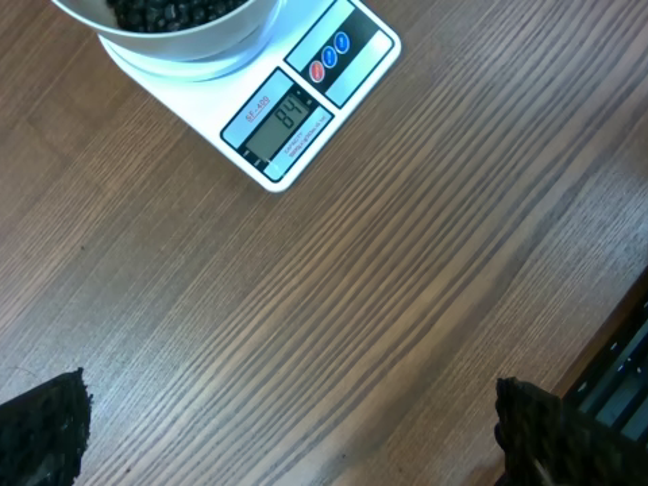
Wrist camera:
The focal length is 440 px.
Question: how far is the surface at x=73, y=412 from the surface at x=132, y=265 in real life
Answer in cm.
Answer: 25.5 centimetres

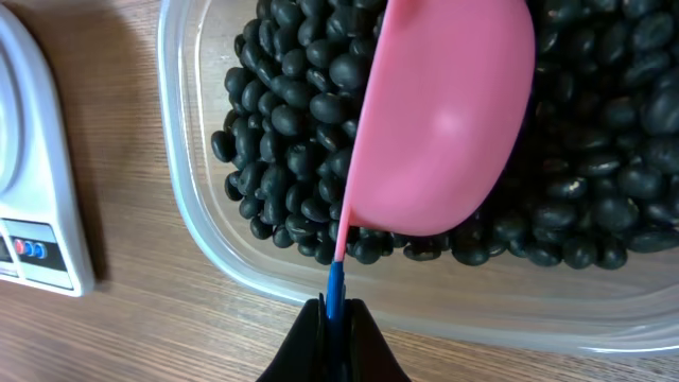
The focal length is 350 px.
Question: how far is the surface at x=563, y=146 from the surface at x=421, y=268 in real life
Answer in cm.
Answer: 8.9 centimetres

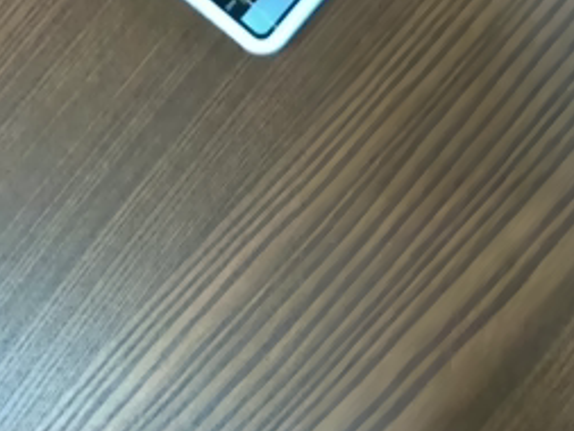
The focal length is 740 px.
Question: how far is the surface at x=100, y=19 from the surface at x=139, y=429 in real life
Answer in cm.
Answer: 18.4 centimetres

